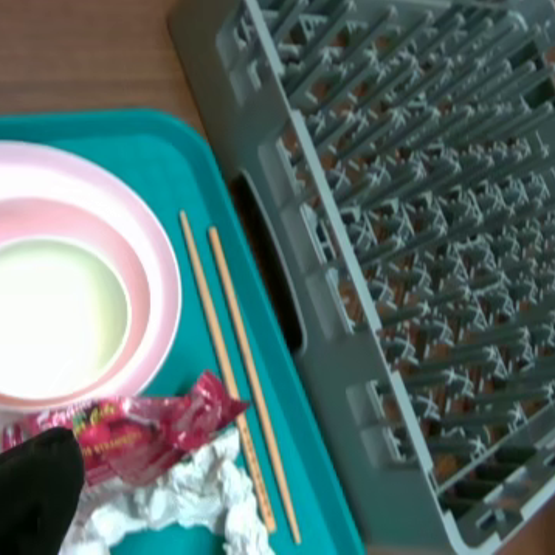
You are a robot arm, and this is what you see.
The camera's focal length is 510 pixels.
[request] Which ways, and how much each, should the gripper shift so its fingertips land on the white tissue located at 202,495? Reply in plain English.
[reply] 7.4 centimeters left, 18.5 centimeters down and 14.8 centimeters forward, relative to the hand.
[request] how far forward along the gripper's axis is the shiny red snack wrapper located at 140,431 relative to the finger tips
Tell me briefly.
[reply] I'd say 16.0 centimeters.
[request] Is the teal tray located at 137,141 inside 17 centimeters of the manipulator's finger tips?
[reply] No
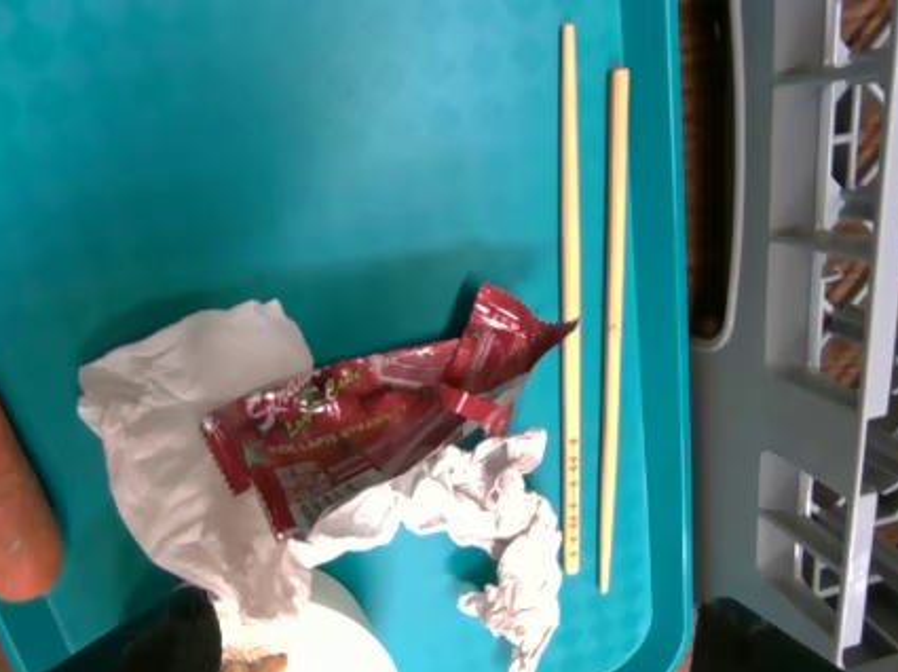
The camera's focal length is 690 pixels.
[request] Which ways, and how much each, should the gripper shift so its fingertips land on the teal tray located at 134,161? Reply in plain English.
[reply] 11.4 centimeters left, 3.6 centimeters up and 17.8 centimeters forward, relative to the hand.
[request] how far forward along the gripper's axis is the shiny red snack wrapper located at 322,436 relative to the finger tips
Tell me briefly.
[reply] I'd say 14.6 centimeters.
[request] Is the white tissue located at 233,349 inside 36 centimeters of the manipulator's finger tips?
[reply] Yes
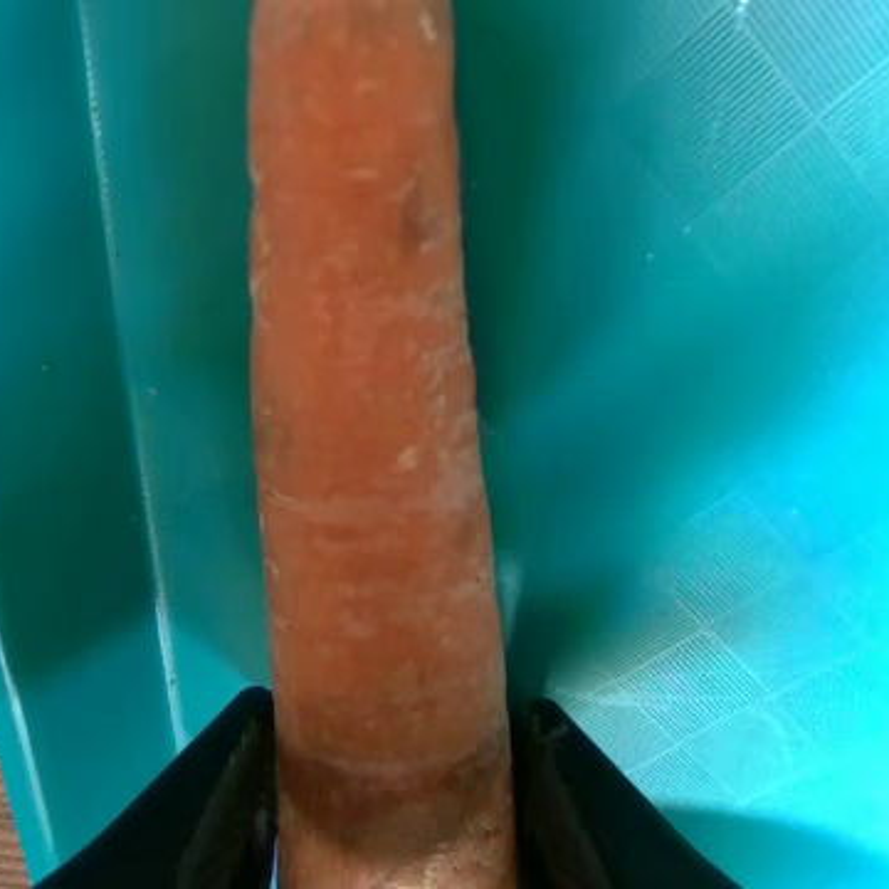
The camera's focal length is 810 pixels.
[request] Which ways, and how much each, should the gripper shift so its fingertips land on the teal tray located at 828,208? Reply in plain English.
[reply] 3.8 centimeters right, 6.0 centimeters up and 0.1 centimeters forward, relative to the hand.
